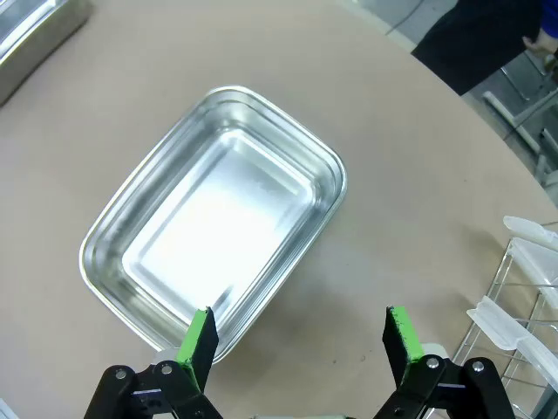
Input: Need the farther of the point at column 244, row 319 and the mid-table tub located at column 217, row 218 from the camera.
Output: mid-table tub located at column 217, row 218
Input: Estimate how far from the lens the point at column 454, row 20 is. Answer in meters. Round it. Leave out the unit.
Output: 0.66
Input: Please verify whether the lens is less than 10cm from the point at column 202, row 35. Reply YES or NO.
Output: NO.
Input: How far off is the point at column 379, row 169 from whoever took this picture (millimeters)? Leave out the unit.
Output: 284
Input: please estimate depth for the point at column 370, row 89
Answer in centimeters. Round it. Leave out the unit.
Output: 30
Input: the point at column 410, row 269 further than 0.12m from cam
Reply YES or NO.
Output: YES.
